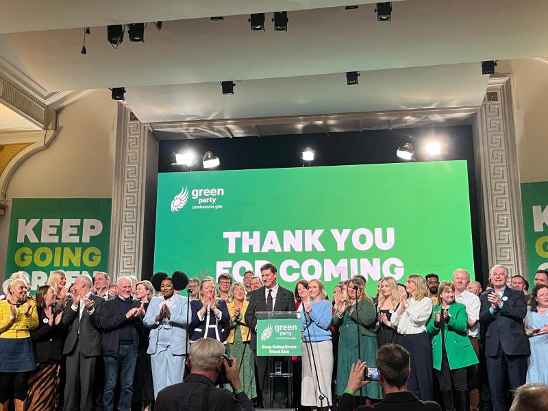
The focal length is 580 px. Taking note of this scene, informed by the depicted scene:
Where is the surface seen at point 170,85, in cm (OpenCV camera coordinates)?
(-146, -168, 814)

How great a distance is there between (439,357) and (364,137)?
16.4ft

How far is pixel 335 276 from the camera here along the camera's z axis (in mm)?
8593

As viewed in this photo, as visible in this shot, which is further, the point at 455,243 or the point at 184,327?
the point at 455,243

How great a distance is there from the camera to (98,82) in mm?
7620

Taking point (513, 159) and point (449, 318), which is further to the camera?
point (513, 159)

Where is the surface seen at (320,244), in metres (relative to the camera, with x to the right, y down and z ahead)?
(0.70, 0.59, 8.73)

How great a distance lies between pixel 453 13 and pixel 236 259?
15.3 feet

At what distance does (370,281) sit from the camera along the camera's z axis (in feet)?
27.9

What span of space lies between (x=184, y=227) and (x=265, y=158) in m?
1.75

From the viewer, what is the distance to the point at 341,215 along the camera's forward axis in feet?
28.8

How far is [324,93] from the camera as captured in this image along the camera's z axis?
333 inches

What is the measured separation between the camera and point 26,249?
30.8 feet

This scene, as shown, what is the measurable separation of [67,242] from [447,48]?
643 centimetres

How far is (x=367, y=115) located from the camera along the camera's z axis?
29.5ft

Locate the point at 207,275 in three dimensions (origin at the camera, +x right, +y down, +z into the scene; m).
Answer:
(-1.02, 1.06, 8.82)

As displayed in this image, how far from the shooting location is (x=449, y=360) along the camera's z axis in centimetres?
496

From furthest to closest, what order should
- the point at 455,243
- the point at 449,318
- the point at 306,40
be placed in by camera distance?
1. the point at 455,243
2. the point at 306,40
3. the point at 449,318

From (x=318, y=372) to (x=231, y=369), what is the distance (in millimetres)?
2669

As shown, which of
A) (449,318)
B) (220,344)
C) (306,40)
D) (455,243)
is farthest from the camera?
(455,243)

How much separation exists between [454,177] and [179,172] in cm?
429

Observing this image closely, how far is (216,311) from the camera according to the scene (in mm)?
5296

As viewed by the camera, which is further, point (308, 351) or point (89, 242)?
point (89, 242)
